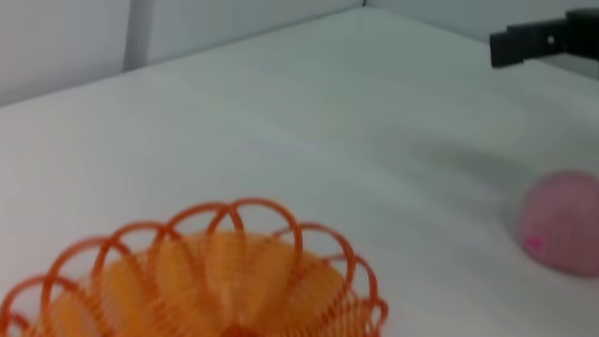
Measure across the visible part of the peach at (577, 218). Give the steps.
True span ≈ 6.2 cm
Edges: (555, 270), (596, 176)
Span in the image = √((596 - 555)² + (270 - 176)²) = 103 px
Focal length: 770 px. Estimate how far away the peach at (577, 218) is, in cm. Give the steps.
Distance = focal length · true span / span in the image = 770 · 6.2 / 103 = 46.3 cm
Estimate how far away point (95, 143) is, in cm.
51.4
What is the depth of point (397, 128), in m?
0.632
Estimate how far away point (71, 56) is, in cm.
58.4
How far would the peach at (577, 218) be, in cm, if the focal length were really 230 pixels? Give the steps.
Distance = focal length · true span / span in the image = 230 · 6.2 / 103 = 13.8 cm
